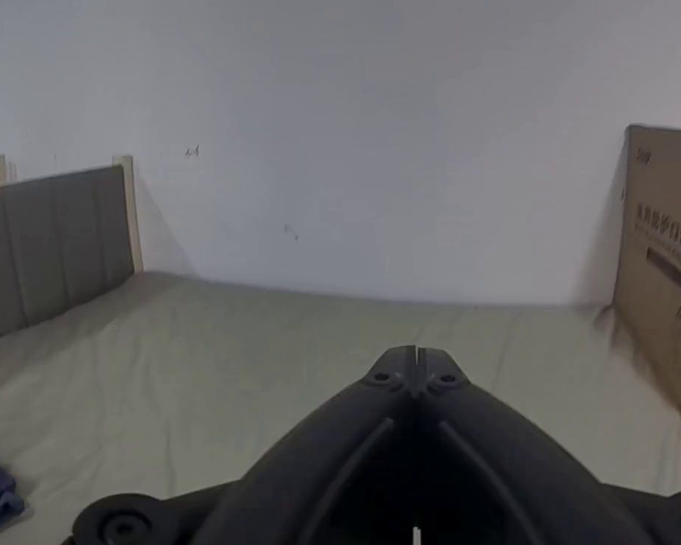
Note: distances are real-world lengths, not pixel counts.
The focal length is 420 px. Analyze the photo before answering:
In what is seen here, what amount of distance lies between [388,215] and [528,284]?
43.0cm

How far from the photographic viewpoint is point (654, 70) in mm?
789

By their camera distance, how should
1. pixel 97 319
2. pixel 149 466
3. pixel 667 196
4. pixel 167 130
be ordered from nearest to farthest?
pixel 149 466 < pixel 667 196 < pixel 97 319 < pixel 167 130

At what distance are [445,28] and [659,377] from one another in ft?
3.147

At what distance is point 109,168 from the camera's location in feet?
3.981

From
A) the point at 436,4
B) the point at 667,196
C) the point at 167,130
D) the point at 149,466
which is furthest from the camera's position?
the point at 167,130

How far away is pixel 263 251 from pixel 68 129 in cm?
93.3

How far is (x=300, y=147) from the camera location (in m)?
1.132

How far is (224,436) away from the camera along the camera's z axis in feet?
2.166

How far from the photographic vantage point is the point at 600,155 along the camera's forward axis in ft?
3.002

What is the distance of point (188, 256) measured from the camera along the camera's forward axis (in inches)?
53.44

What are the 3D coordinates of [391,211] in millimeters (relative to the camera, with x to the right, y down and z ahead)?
(134, -163, 1119)

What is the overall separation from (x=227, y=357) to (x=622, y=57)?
1.190 meters

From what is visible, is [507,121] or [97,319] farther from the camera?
[97,319]

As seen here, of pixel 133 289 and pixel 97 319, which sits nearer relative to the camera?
pixel 97 319

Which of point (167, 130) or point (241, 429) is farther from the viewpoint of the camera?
point (167, 130)

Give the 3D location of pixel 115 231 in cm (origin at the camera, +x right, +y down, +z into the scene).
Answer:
(-73.1, -9.9, 126.8)

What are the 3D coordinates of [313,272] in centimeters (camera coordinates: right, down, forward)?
(-7.8, 0.2, 124.4)

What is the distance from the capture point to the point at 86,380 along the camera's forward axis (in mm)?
768

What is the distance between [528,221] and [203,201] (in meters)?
0.954

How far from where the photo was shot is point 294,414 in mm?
719

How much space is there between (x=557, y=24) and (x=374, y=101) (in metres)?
0.524

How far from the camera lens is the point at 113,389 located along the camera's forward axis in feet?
2.464
